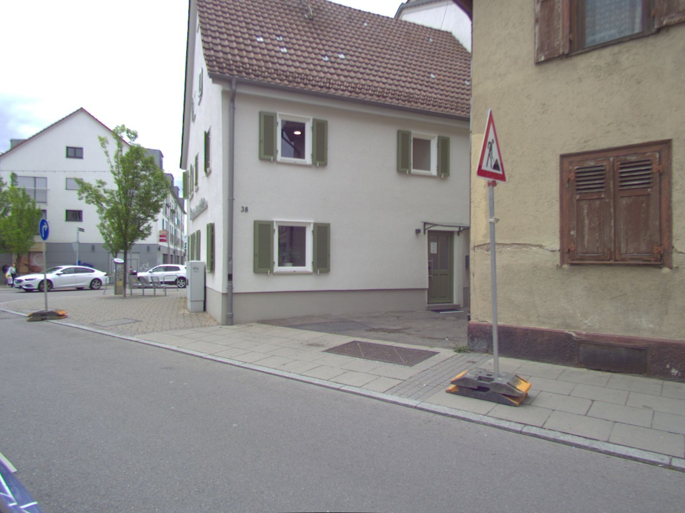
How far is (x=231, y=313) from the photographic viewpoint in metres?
9.38

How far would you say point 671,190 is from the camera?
5088mm

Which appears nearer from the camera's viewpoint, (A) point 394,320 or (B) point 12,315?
(A) point 394,320

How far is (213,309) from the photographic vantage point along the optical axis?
35.5ft

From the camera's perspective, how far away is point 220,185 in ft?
31.8

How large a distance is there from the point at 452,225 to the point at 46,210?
3861cm

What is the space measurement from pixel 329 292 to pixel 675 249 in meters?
6.92

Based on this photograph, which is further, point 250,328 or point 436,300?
point 436,300

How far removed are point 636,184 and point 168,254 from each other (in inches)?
1992

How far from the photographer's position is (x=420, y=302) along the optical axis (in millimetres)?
11624

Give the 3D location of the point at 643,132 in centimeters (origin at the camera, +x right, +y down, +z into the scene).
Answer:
(362, -146, 523)

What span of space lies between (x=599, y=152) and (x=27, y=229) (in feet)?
116

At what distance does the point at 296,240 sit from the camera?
14288 millimetres

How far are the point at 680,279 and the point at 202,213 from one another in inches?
432

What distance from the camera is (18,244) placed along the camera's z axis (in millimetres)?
28422

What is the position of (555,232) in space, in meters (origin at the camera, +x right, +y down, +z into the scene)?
(2.87, -0.31, 5.84)

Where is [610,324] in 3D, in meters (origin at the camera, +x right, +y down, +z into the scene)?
(3.35, 0.83, 5.44)

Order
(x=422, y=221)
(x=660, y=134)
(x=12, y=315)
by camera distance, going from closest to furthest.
(x=660, y=134) < (x=422, y=221) < (x=12, y=315)

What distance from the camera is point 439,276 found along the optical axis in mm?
12028

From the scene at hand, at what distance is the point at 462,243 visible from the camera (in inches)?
484

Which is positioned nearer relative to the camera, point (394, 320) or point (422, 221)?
point (394, 320)

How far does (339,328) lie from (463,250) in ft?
15.8

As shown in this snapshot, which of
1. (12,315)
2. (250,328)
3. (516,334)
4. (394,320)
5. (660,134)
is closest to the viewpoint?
(660,134)
